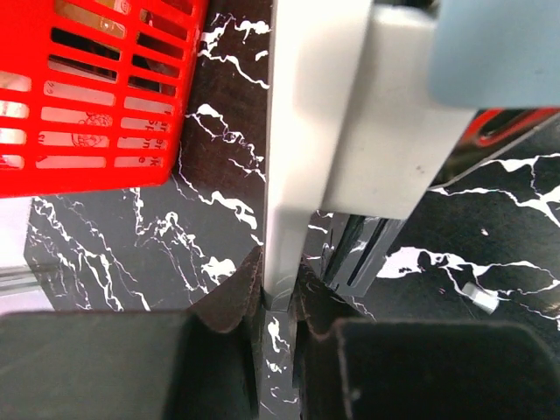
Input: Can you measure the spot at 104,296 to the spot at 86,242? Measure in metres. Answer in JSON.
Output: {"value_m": 0.074}
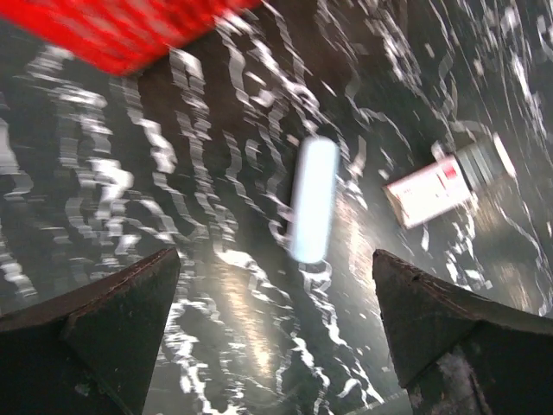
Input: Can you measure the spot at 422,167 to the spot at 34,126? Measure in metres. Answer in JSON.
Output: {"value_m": 0.371}
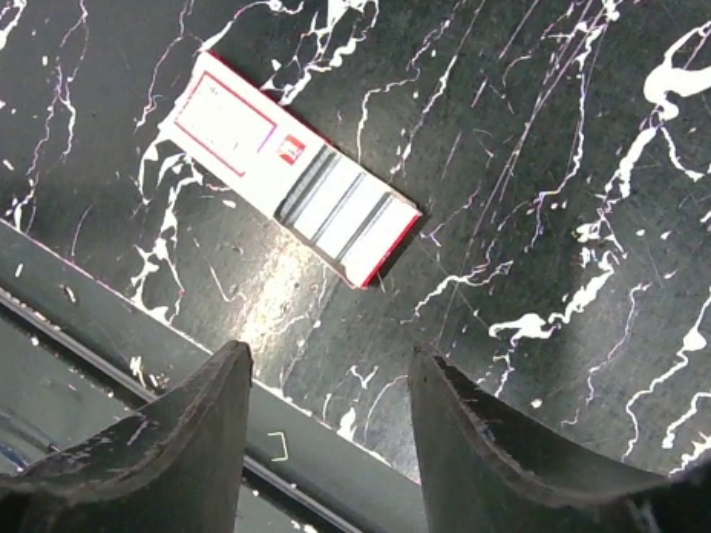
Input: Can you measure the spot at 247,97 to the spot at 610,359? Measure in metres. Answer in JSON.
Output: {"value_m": 0.176}
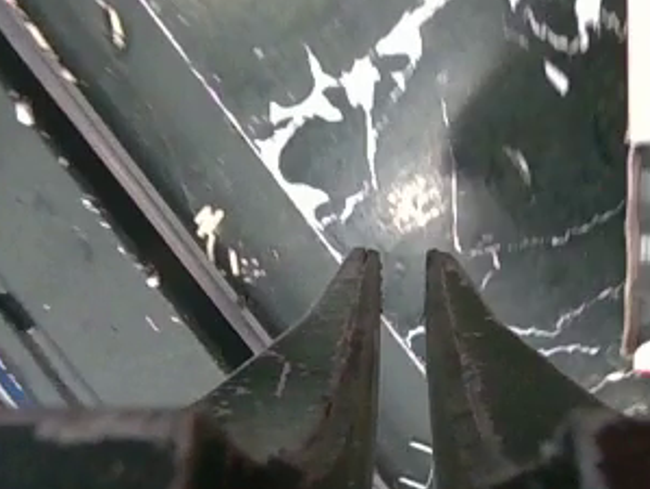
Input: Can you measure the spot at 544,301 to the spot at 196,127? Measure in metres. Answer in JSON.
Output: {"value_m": 0.095}
